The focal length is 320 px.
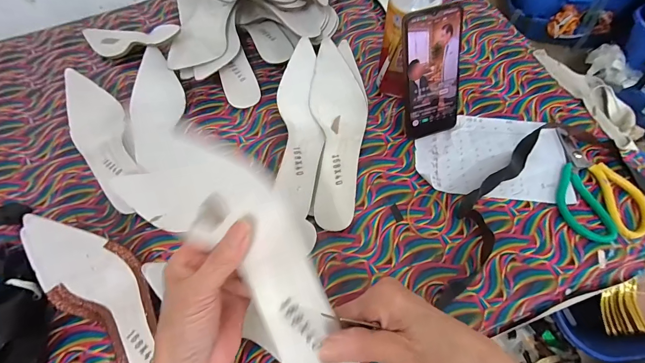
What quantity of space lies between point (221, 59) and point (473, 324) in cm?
51.0

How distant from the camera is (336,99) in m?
0.457

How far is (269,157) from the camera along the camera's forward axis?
465 millimetres

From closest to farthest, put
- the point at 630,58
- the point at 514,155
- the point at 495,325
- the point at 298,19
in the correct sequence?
1. the point at 495,325
2. the point at 514,155
3. the point at 298,19
4. the point at 630,58

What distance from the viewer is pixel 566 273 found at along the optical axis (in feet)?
1.219

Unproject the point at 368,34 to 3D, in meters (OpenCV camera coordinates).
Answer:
(0.084, -0.261, 0.574)

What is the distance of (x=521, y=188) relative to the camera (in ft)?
1.406

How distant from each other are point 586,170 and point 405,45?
30.3 cm

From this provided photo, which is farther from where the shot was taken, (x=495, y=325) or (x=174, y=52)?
(x=174, y=52)

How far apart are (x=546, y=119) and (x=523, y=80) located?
80mm

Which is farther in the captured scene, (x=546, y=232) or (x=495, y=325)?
(x=546, y=232)

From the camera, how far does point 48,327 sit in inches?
14.52

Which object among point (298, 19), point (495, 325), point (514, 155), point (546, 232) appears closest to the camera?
point (495, 325)

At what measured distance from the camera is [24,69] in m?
0.588

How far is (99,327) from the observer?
36.7 cm

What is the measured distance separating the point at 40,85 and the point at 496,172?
75.1 cm

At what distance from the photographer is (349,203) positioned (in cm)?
39.9

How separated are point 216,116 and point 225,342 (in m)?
0.353

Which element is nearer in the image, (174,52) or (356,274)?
(356,274)

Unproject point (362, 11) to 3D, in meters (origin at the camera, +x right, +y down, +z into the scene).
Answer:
(0.076, -0.321, 0.611)

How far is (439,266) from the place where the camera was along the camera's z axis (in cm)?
38.2

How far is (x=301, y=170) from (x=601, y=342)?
106.6 cm

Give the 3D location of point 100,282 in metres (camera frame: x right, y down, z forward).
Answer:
(-0.251, 0.115, 0.368)
